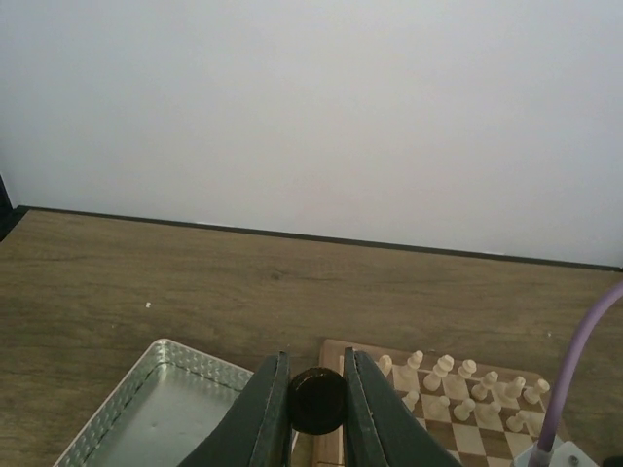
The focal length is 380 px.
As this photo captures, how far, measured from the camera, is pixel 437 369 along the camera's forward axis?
425 millimetres

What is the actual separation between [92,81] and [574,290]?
0.843 meters

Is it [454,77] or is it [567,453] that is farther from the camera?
[454,77]

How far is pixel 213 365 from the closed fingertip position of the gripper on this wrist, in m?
0.338

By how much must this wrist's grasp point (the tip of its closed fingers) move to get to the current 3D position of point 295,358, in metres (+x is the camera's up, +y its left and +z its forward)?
(-0.115, 0.025, 0.373)

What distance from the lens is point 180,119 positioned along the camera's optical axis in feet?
1.758

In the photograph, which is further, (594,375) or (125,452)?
(594,375)

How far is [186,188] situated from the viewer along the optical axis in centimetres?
60.8

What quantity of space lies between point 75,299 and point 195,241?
0.180m

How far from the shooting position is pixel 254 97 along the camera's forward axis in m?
0.525

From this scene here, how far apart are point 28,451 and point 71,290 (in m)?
0.195

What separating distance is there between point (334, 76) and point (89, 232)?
1.388 ft

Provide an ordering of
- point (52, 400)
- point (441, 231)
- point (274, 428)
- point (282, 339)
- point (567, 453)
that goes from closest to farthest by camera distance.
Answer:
point (274, 428) → point (567, 453) → point (52, 400) → point (282, 339) → point (441, 231)

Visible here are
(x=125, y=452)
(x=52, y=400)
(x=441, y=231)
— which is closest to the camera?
(x=125, y=452)

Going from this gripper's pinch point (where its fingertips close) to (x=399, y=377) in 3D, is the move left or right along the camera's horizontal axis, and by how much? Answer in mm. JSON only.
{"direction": "right", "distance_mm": 98}

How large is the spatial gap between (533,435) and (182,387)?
0.392m

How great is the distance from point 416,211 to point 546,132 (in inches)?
9.28

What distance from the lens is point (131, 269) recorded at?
526 mm

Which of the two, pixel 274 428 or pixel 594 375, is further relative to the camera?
pixel 594 375

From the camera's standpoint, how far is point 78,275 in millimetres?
499

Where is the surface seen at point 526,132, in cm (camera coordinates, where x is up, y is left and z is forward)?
(16.3, -33.1, 59.4)

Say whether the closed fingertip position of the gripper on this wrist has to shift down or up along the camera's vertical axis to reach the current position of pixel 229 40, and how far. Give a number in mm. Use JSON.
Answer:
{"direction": "up", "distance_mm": 282}

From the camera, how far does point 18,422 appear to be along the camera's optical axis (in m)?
0.355

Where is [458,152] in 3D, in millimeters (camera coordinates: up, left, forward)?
(135, -228, 607)

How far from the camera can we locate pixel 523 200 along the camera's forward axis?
68.1cm

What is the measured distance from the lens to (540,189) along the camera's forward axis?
667 mm

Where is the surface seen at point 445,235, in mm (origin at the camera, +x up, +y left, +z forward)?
(2, -245, 720)
